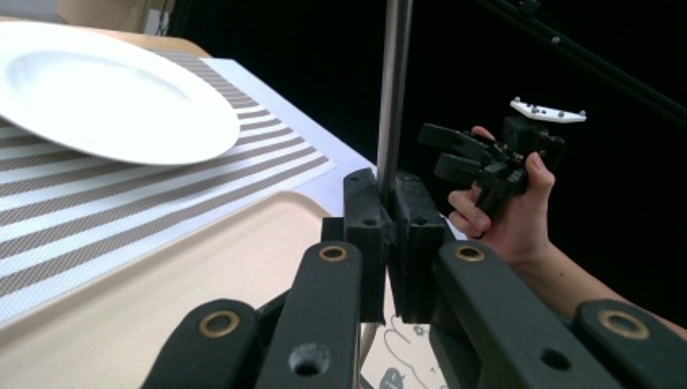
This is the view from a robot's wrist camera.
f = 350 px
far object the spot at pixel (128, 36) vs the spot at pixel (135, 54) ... the spot at pixel (128, 36)
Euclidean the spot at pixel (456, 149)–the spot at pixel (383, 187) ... 34.7 cm
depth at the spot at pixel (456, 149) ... 42.0 cm
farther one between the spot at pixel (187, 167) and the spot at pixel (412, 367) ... the spot at pixel (187, 167)
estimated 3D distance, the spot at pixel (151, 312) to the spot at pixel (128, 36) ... 49.7 cm
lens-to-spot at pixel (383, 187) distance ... 9.9 cm
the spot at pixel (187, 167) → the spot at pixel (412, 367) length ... 26.7 cm
